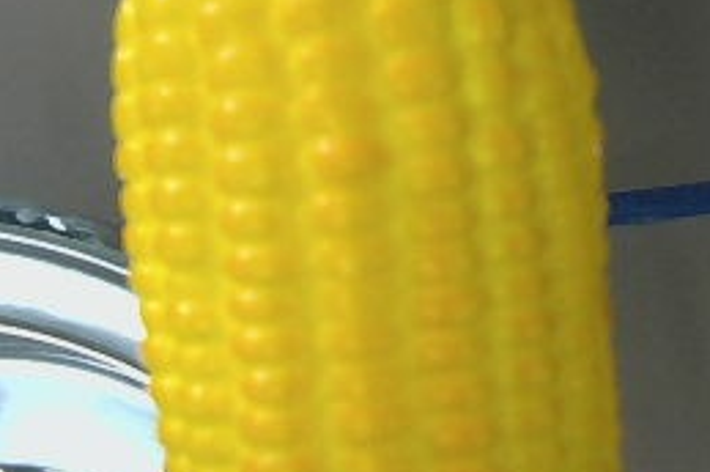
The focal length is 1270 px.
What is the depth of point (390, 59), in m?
0.115
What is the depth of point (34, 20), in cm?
39.5
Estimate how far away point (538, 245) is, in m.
0.119
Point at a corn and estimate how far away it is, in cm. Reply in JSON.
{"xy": [360, 130], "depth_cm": 11.4}
